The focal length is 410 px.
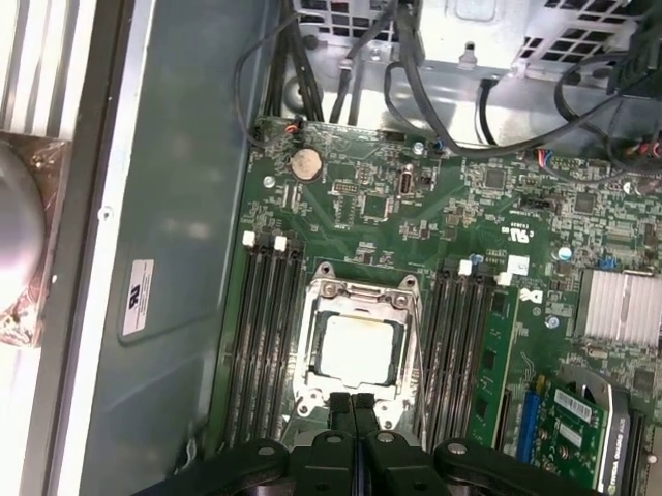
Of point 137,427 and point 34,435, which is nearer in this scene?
point 34,435

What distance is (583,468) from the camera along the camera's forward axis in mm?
200

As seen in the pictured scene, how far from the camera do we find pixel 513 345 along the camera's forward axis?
262 millimetres

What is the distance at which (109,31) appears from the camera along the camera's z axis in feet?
0.416

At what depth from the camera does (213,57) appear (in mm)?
202

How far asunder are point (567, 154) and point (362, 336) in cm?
17.7

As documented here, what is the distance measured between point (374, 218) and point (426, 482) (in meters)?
0.193

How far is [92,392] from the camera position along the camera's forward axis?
0.415 ft

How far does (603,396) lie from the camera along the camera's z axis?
0.645 feet

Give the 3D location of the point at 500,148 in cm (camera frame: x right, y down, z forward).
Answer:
(10.8, -6.6, 25.7)

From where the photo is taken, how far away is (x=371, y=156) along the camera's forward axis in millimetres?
270

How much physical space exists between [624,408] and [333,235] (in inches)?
7.06

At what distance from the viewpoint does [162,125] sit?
0.541 ft

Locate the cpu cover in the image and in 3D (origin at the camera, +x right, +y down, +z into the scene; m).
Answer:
(358,299), at (0.019, 0.030, 0.264)

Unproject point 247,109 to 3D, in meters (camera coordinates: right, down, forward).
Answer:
(-0.052, -0.092, 0.263)

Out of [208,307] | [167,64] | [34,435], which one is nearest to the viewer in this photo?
[34,435]

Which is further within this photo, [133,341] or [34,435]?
[133,341]

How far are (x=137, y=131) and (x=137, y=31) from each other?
0.031m
